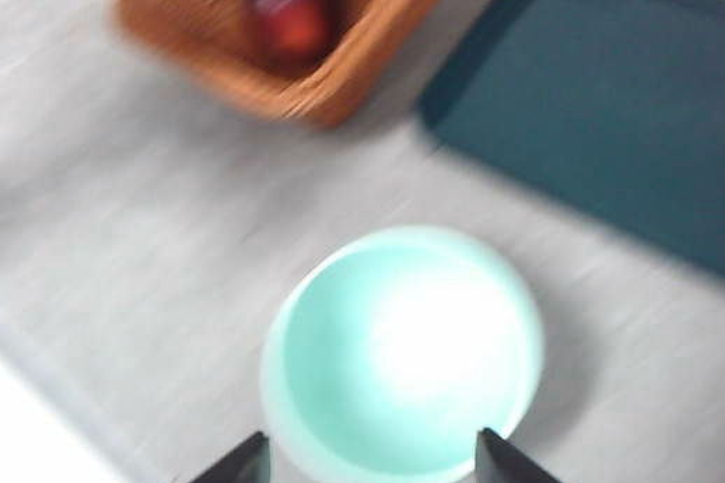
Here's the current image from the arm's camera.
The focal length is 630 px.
**Would moving the gripper 80 cm in its pointing direction leave it still before the blurred dark red fruit near (291, 23)? Write 1 for yes and 0 for no.**
0

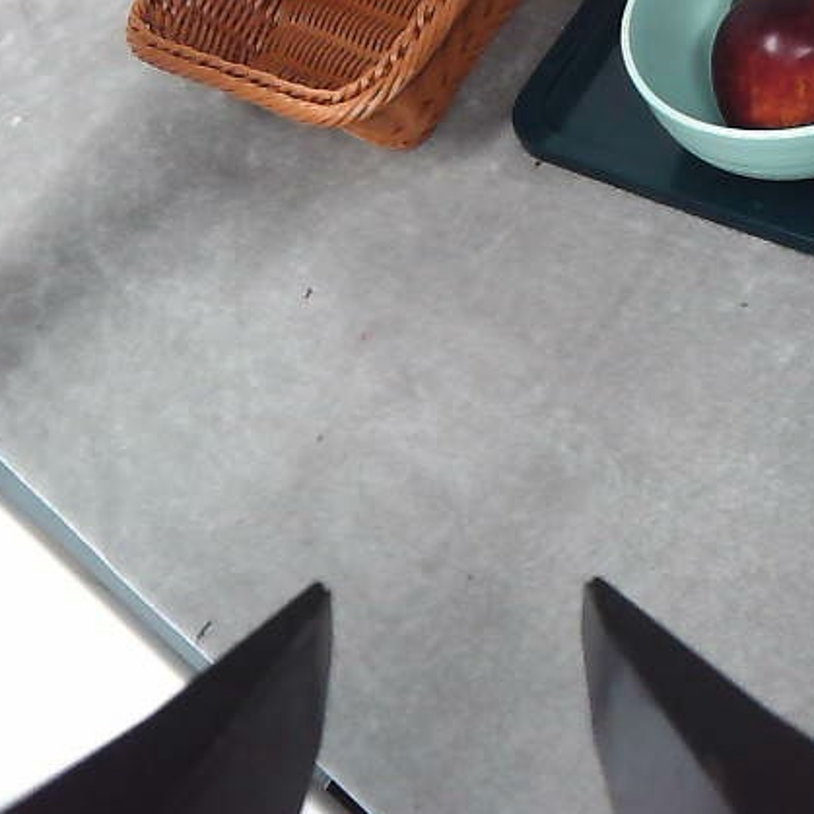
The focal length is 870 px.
**Would moving the gripper 61 cm in its pointing direction leave it still before the bowl near (671, 53)? Write 1 for yes and 0 for no.**
0

